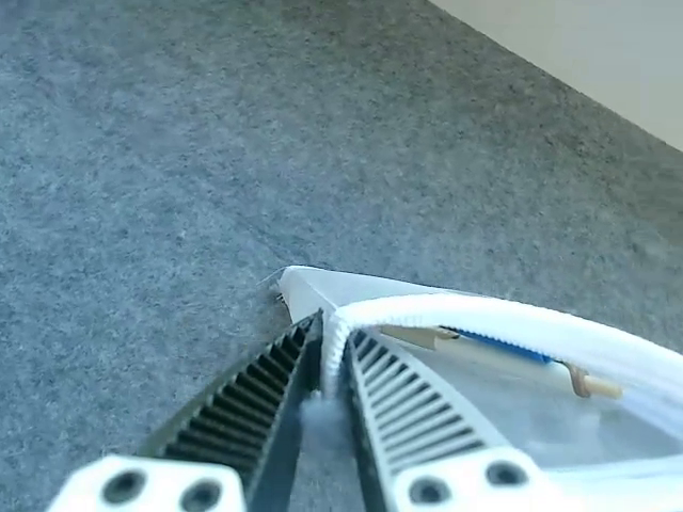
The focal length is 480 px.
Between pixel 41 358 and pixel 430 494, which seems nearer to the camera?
pixel 430 494

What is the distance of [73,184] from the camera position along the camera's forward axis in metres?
0.306

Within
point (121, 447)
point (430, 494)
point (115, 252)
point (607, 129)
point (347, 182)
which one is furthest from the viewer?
point (607, 129)

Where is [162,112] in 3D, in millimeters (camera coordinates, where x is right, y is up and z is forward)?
(-127, 101, 343)

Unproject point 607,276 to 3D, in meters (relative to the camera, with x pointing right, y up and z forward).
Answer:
(0.195, -0.016, 0.355)

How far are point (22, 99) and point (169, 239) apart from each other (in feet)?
0.469

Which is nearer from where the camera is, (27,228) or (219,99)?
(27,228)

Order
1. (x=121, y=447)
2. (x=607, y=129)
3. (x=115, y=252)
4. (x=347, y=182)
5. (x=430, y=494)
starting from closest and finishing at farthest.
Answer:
1. (x=430, y=494)
2. (x=121, y=447)
3. (x=115, y=252)
4. (x=347, y=182)
5. (x=607, y=129)

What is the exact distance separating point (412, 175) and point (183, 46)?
0.667ft

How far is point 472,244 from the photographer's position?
1.133ft

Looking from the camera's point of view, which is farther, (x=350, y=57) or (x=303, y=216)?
(x=350, y=57)

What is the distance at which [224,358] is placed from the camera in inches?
10.99

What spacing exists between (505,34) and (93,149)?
37.2 centimetres

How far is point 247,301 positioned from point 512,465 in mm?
234

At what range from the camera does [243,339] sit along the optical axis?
0.286 meters

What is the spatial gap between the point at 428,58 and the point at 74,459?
0.389 metres

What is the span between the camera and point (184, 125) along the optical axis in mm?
342

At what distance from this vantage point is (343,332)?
126 millimetres

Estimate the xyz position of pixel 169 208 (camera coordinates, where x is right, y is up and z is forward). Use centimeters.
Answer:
(-11.1, 3.0, 31.2)

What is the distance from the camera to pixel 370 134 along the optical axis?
37.1 cm

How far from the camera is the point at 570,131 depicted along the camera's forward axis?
415 millimetres

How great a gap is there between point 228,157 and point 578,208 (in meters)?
0.269

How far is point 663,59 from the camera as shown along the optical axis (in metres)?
0.410
